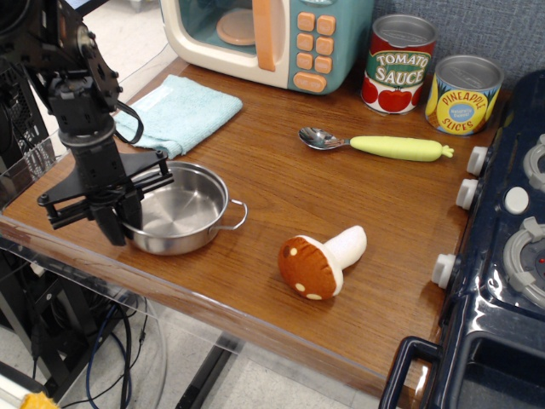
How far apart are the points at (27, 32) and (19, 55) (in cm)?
4.4
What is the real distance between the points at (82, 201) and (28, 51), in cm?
15.6
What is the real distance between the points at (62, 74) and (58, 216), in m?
0.11
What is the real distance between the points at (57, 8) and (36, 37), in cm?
3.1
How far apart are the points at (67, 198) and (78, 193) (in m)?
0.008
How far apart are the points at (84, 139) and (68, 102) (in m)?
0.03
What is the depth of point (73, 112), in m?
0.35
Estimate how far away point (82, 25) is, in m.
0.32
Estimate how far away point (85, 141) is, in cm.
36.0
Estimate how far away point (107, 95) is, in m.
0.35
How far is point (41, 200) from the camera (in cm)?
38.6
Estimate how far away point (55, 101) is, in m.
0.34
